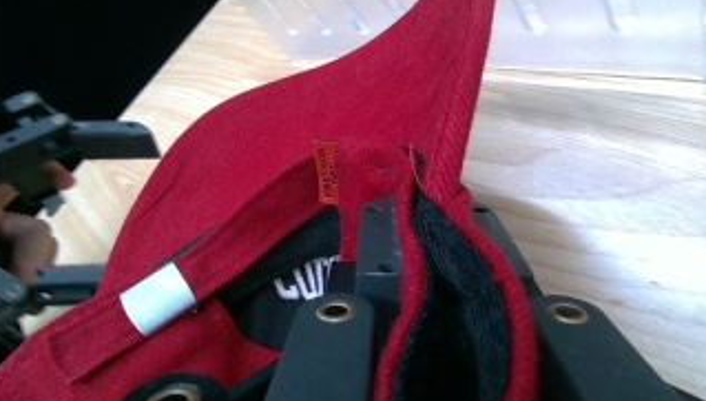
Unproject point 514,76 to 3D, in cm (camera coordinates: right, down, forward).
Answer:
(8.4, -6.4, 24.6)

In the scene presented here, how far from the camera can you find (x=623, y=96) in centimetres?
20.4

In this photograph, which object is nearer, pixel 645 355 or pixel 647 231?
pixel 645 355

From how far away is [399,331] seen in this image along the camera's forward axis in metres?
0.073

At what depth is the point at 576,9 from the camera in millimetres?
192

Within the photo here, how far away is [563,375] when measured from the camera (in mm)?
62

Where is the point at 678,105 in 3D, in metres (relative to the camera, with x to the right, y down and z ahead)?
(0.132, -0.039, 0.187)

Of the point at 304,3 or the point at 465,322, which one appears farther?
the point at 304,3

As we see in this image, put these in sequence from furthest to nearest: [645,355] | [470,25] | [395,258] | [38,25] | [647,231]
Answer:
[38,25]
[647,231]
[645,355]
[470,25]
[395,258]

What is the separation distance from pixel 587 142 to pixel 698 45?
0.171 feet

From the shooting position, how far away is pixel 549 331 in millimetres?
70

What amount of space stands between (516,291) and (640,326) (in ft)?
0.356

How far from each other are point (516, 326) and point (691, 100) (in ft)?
0.561

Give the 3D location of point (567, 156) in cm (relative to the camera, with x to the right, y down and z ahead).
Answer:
(9.3, -1.9, 20.3)

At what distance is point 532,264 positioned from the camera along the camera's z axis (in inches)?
7.29

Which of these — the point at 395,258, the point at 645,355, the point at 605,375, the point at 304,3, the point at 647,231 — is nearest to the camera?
the point at 605,375

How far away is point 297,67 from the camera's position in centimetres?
38.0

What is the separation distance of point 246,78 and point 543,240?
12.10 inches

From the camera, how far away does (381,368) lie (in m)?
0.066

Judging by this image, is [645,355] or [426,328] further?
[645,355]

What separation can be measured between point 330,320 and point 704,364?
5.14 inches

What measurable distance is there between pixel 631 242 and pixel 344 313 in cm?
13.7

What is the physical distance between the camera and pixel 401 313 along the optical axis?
0.077 meters
